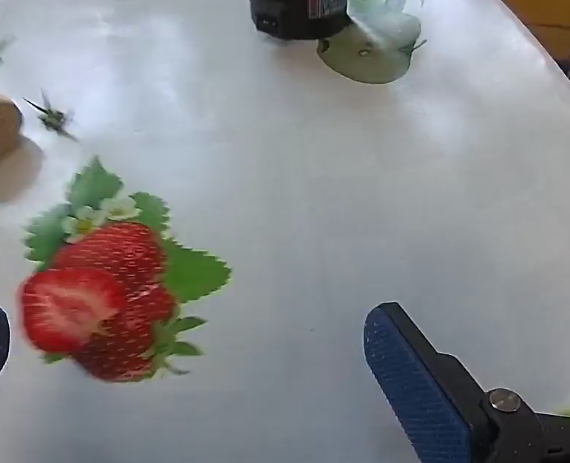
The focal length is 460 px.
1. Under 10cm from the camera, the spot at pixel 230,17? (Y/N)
N
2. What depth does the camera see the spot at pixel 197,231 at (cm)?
The spot at pixel 197,231 has a depth from the camera of 16.4cm.
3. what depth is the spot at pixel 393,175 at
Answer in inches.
The z-distance from the camera to the spot at pixel 393,175 is 7.2in.
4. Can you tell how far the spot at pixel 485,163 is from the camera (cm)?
The estimated depth of the spot at pixel 485,163 from the camera is 17.7cm.
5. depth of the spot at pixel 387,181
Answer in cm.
Looking through the camera, the spot at pixel 387,181 is about 18.0cm away.
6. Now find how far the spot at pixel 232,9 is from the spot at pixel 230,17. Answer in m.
The spot at pixel 232,9 lies at a distance from the spot at pixel 230,17 of about 0.010m.
